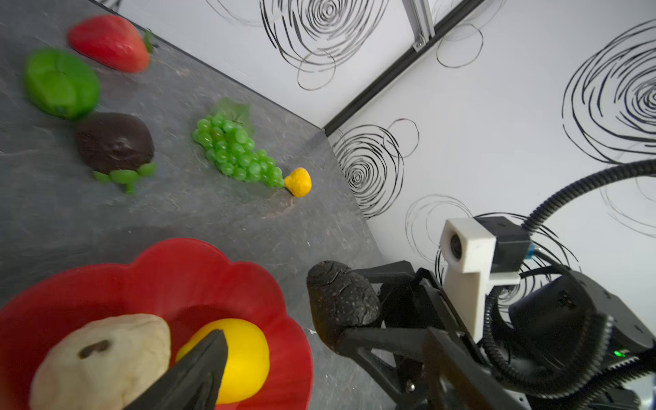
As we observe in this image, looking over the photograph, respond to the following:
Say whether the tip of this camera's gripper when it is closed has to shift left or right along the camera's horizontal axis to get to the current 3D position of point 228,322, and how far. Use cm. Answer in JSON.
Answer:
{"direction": "left", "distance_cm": 9.1}

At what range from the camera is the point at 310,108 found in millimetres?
763

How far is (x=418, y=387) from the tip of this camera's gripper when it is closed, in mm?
127

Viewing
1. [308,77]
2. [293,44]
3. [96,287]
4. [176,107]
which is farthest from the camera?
[308,77]

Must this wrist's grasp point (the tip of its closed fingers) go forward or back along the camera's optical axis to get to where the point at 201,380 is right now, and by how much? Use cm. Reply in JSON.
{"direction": "back", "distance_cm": 1.8}

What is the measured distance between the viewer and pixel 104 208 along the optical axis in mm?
227

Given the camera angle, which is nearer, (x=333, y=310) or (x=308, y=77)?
(x=333, y=310)

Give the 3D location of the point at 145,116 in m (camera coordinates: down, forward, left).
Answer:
(-0.115, 0.307, 0.243)

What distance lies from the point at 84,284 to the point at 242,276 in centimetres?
12.7

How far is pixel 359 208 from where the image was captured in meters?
0.761

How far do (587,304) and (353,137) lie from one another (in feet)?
2.505

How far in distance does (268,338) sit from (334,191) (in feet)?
1.484

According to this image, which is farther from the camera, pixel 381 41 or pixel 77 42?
pixel 381 41

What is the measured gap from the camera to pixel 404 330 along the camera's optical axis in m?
0.170

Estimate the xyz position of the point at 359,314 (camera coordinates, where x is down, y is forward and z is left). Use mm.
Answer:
(76, 176, -25)

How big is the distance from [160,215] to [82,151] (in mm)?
84

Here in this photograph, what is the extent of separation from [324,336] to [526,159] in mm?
688

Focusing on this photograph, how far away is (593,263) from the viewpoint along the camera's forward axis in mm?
519

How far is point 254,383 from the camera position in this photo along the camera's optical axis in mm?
200

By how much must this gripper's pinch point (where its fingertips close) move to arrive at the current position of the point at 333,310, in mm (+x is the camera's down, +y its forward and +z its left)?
(23, 84, -7)

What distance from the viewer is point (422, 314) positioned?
7.95 inches

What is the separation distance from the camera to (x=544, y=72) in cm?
57.3

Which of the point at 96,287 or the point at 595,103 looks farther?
the point at 595,103

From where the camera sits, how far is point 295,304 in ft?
1.168

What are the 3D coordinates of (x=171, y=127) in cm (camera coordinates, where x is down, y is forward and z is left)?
(-11.1, 33.2, 22.4)

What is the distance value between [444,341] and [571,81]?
787 mm

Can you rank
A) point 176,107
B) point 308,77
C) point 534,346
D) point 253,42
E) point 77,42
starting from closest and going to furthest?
point 534,346
point 77,42
point 176,107
point 253,42
point 308,77
